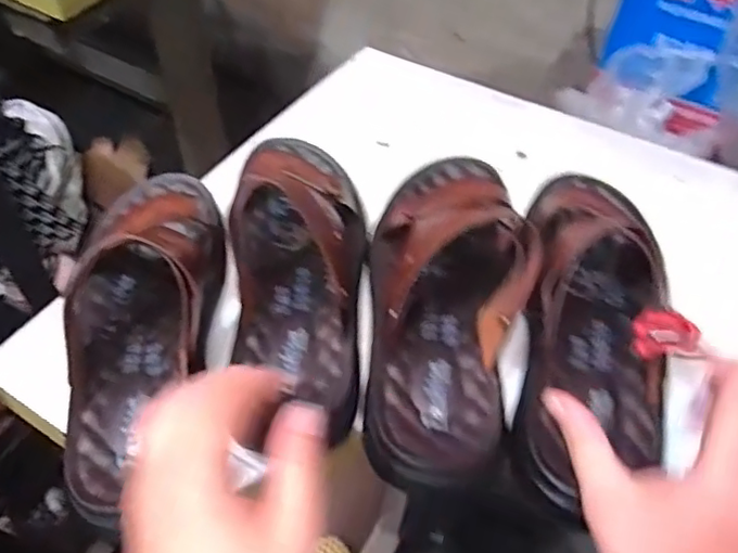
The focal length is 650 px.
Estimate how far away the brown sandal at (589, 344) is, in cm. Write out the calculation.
Edge pixels: (594, 177), (578, 518)
Real size ≈ 23.1 cm
Size in the image = sqrt((594 - 578)^2 + (518 - 177)^2) = 341 px
Distance = focal length * real size / size in the image = 650 * 23.1 / 341 = 44.0 cm
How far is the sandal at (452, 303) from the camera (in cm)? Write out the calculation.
Edge pixels: (473, 158), (401, 488)
Real size ≈ 23.3 cm
Size in the image = sqrt((473 - 401)^2 + (488 - 158)^2) = 338 px
Distance = focal length * real size / size in the image = 650 * 23.3 / 338 = 44.8 cm
